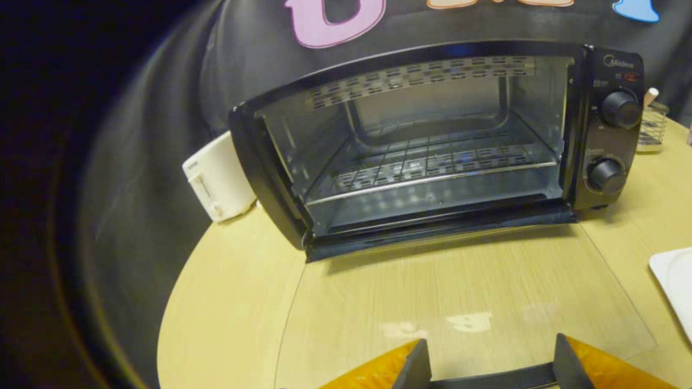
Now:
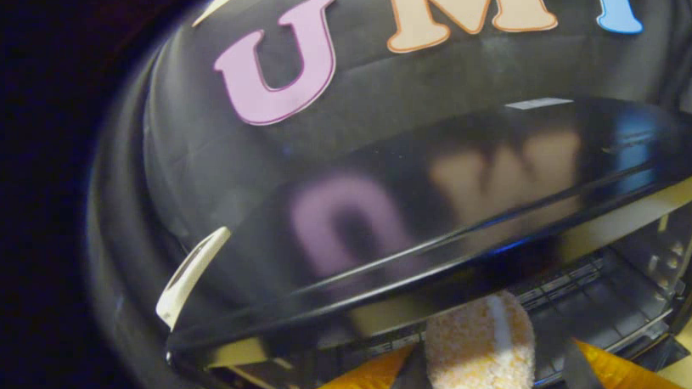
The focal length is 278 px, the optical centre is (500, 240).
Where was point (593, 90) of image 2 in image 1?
hidden
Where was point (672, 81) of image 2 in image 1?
[680, 68]
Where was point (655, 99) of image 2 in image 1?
[658, 80]
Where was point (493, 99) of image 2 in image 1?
hidden
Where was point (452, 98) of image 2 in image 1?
hidden
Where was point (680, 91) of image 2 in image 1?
out of view
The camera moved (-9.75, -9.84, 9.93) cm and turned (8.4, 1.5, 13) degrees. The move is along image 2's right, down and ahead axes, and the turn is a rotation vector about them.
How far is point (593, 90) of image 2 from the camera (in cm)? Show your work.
In image 1: hidden, so can't triangulate
Estimated depth ≈ 52.2 cm
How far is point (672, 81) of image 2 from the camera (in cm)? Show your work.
In image 1: (680, 68)
Lens distortion: too large to triangulate
Estimated depth ≈ 55.6 cm
